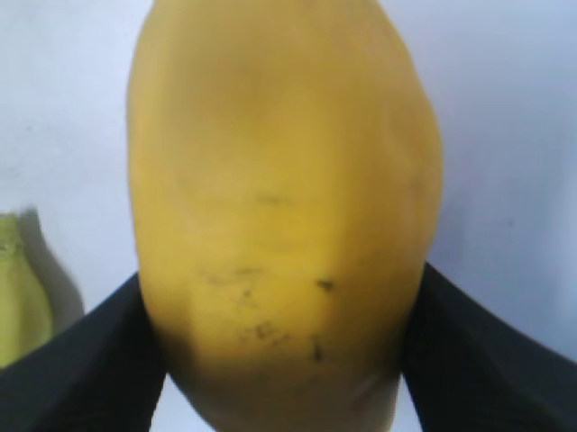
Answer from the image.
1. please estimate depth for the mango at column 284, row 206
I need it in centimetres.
6.9 centimetres from the camera.
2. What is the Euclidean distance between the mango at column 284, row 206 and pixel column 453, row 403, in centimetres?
~4.9 centimetres
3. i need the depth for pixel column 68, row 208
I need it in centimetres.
I'd estimate 12.6 centimetres.
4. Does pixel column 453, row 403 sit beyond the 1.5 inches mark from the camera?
yes
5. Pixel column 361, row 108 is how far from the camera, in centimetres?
About 7.1 centimetres from the camera.
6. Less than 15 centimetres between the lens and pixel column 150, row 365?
yes
